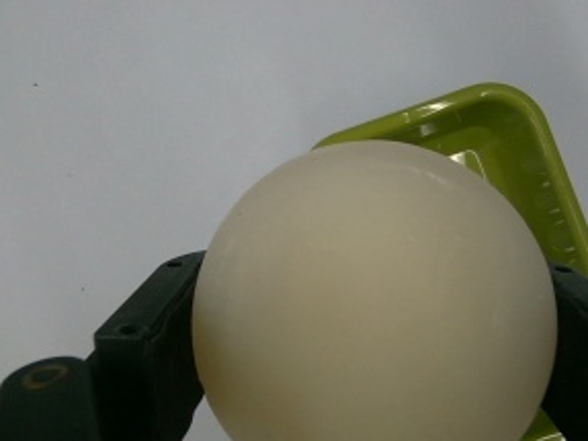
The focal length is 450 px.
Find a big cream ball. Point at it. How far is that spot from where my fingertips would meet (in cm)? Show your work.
Where the fingertips would meet: at (352, 271), depth ≈ 11.2 cm
Big cream ball: at (375, 304), depth ≈ 6.8 cm
Ahead = object depth - fingertip depth = 6.8 - 11.2 = -4.4 cm
Right of the fingertips ≈ 0.0 cm
Down from the fingertips ≈ 0.2 cm
Distance = √(ahead² + right² + down²) = √((-4.4)² + 0.0² + 0.2²) = 4.4 cm
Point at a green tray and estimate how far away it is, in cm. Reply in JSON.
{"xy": [482, 126], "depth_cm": 17.4}
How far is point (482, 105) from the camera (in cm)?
16.1
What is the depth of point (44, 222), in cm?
20.0
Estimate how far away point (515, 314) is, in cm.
7.2
